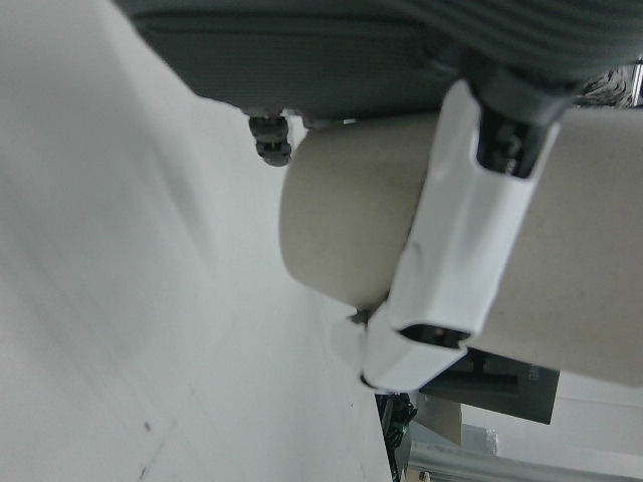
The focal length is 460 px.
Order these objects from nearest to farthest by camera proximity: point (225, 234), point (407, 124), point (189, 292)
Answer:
point (407, 124) → point (189, 292) → point (225, 234)

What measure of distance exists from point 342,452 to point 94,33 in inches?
24.90

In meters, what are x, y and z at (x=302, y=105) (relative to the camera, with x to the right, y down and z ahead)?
(-0.004, -0.028, 0.098)

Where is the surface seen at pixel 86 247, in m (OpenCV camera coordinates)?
(-0.125, 0.005, 0.246)

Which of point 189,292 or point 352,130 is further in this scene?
point 189,292

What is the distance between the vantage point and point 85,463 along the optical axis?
24.8 centimetres

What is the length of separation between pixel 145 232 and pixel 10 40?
0.121 m

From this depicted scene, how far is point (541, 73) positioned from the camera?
6.4 cm

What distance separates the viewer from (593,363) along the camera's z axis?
96mm

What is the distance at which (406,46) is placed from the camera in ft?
0.247

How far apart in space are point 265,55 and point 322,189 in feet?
0.113

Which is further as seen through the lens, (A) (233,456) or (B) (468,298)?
(A) (233,456)

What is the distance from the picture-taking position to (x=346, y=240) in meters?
0.106

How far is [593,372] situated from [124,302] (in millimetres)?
245

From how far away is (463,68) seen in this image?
7.3 centimetres

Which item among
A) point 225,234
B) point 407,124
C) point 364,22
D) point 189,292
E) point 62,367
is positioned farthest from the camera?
point 225,234

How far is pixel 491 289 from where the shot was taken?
0.267ft

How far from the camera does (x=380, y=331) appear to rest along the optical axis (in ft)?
0.320

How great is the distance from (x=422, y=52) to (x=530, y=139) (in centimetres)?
2.3

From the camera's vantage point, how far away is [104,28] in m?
0.258

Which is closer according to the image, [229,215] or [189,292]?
[189,292]

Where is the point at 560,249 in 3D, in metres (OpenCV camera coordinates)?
(0.045, 0.002, 0.089)

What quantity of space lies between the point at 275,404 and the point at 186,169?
26.4 centimetres
